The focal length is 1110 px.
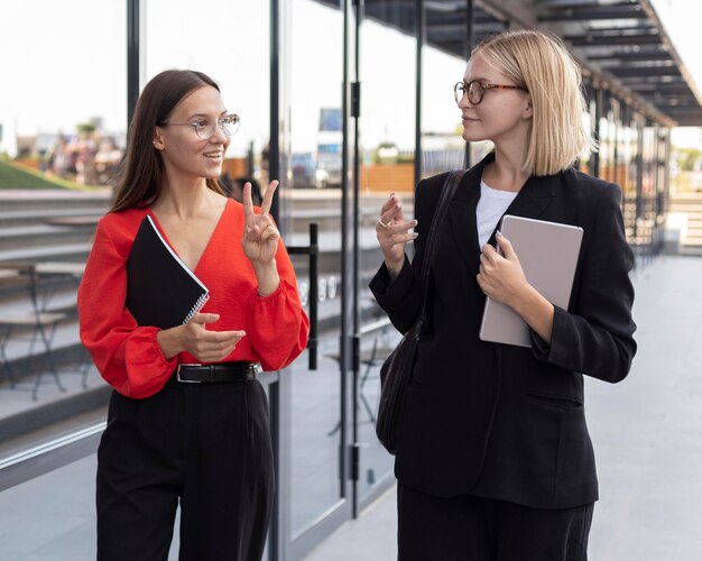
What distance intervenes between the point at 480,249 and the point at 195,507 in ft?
2.53

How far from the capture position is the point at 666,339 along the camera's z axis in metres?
10.6

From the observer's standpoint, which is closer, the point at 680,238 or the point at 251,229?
the point at 251,229

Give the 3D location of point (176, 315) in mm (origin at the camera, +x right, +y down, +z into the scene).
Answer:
(-338, 69, 2162)

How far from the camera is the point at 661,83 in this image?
1667cm

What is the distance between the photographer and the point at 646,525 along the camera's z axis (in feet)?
15.6

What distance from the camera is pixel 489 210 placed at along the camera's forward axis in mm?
2146

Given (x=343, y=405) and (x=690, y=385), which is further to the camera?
(x=690, y=385)

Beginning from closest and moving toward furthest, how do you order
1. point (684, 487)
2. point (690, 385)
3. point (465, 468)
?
point (465, 468)
point (684, 487)
point (690, 385)

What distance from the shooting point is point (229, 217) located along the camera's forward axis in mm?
2332

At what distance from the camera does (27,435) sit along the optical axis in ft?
8.52

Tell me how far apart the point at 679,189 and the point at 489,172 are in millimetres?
35078

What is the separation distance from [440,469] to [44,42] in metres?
1.59

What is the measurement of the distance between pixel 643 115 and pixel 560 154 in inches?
829

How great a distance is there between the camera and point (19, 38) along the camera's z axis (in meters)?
2.77

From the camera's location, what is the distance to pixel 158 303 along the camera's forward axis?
7.18ft

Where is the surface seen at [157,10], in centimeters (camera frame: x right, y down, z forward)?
(-53, -74, 306)

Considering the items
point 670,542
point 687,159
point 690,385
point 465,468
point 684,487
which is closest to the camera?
point 465,468

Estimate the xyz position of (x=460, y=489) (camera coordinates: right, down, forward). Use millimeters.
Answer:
(203, 389, 2070)

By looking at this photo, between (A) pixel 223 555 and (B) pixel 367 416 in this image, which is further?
(B) pixel 367 416

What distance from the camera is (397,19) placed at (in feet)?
17.4

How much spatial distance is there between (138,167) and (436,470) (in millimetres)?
862

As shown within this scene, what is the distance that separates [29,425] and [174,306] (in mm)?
670
